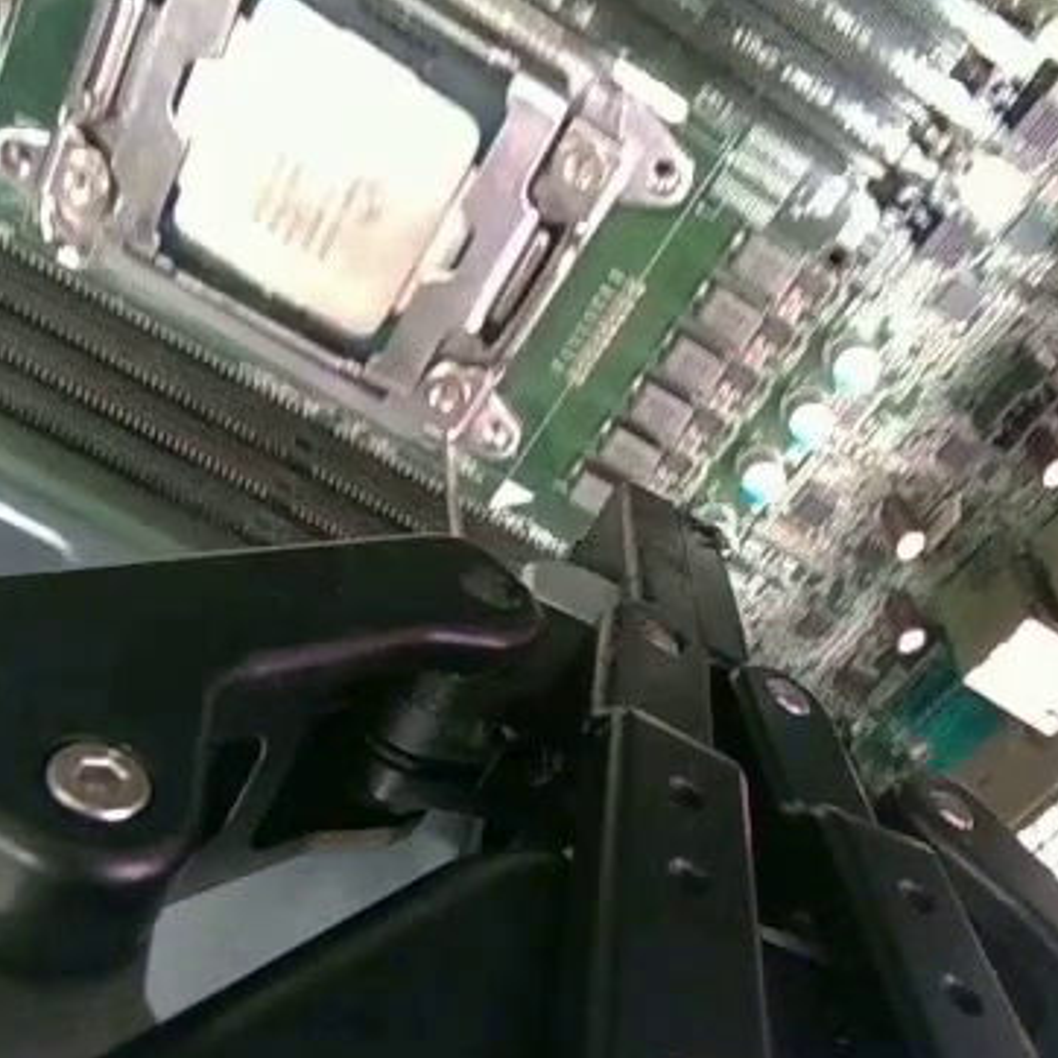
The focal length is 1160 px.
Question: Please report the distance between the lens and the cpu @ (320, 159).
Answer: 187 mm

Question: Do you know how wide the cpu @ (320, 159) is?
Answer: 44 mm

